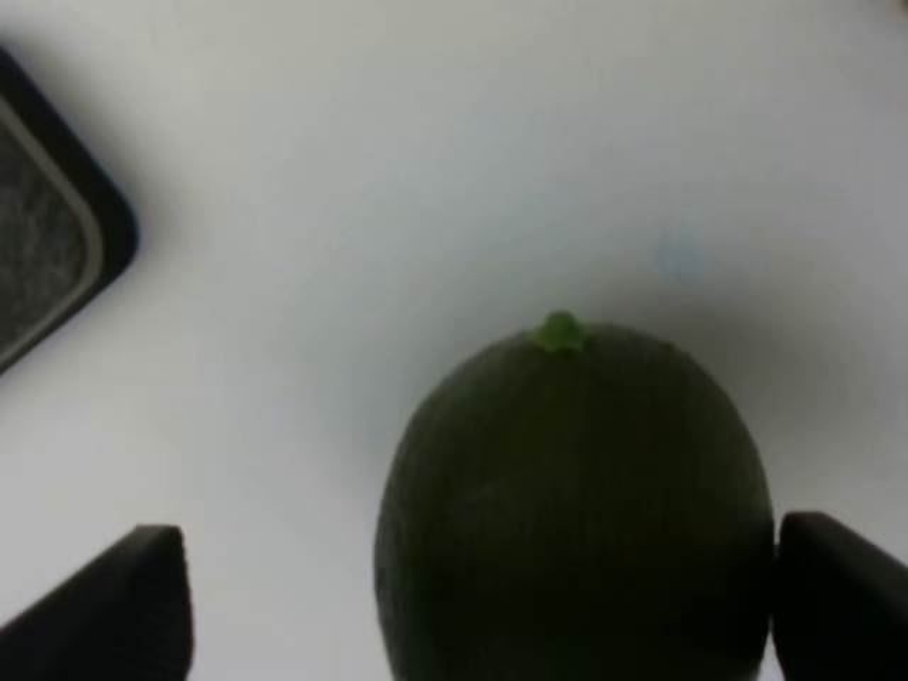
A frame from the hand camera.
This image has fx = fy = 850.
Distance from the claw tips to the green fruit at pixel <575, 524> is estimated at 2.4 cm.
